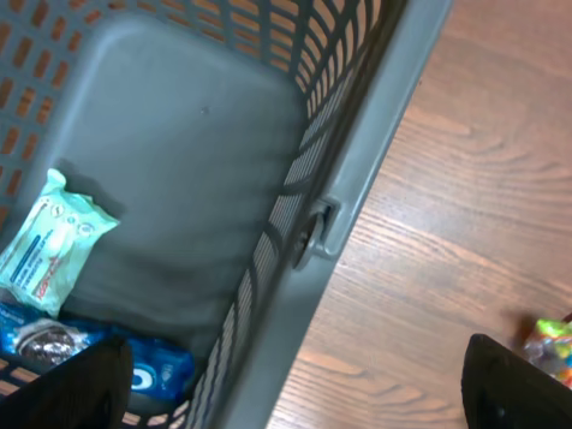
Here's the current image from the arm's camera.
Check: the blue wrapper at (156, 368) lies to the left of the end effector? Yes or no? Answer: yes
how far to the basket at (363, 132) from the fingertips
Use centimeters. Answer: 7.7 centimeters
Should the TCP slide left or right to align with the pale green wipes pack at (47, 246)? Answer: left
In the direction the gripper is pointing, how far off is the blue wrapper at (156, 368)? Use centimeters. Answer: 18.5 centimeters
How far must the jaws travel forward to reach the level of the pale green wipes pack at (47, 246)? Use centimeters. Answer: 23.0 centimeters
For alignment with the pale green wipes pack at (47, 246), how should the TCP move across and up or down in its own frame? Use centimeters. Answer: 22.0 centimeters left / 10.4 centimeters down
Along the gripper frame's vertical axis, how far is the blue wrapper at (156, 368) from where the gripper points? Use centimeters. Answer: 20.5 centimeters down
